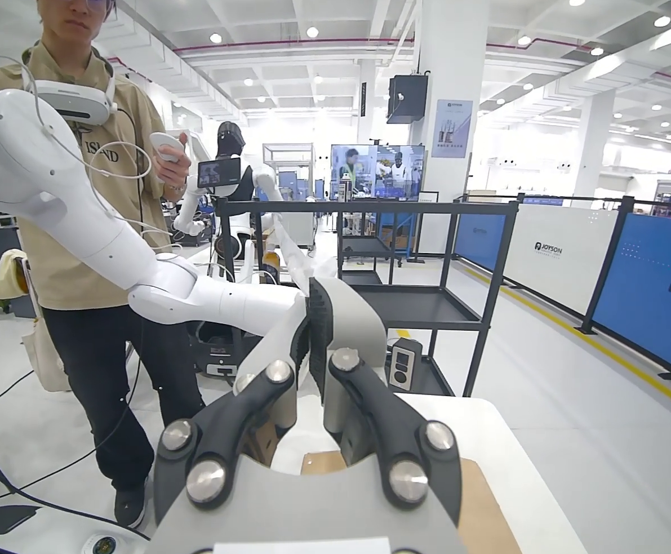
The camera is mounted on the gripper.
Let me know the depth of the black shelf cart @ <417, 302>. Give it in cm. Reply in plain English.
The black shelf cart @ <417, 302> appears at a camera distance of 98.0 centimeters.
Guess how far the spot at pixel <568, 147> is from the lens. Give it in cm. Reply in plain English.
The camera is separated from the spot at pixel <568, 147> by 472.9 centimeters.
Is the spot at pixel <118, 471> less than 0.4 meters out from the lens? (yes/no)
No.
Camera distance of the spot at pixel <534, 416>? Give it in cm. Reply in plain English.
The spot at pixel <534, 416> has a depth from the camera of 143.0 centimeters.
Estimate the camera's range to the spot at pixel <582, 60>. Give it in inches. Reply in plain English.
Relative to the camera, the spot at pixel <582, 60> sits at a depth of 166.8 inches.
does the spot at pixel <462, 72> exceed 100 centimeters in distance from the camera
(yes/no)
Yes.
